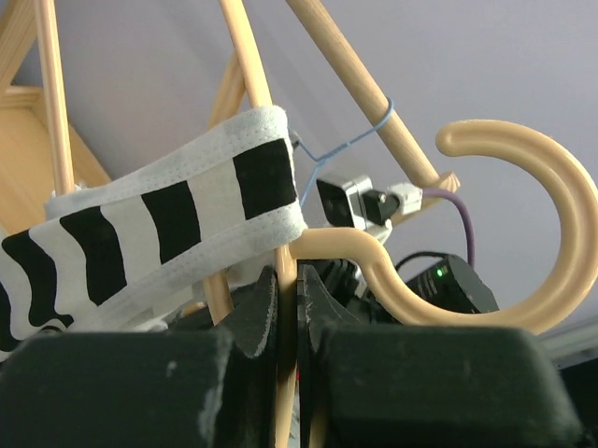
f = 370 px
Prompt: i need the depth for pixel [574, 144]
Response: It's roughly 50.8 centimeters from the lens.

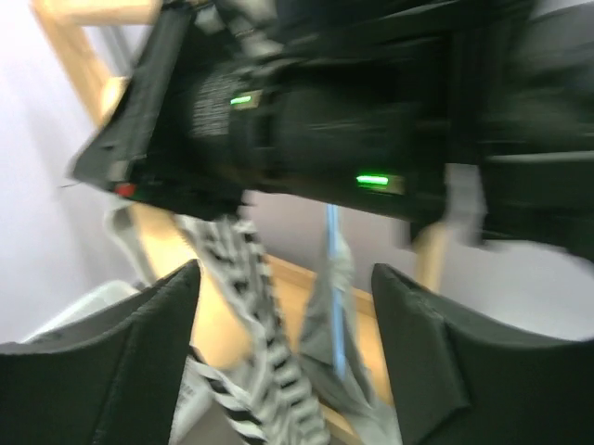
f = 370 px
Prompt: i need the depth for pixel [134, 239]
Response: It's roughly 19.7 centimeters from the lens.

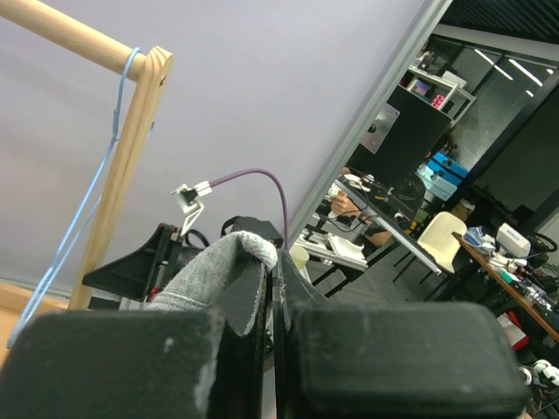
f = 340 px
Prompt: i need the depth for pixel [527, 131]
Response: It's roughly 401.2 centimeters from the lens.

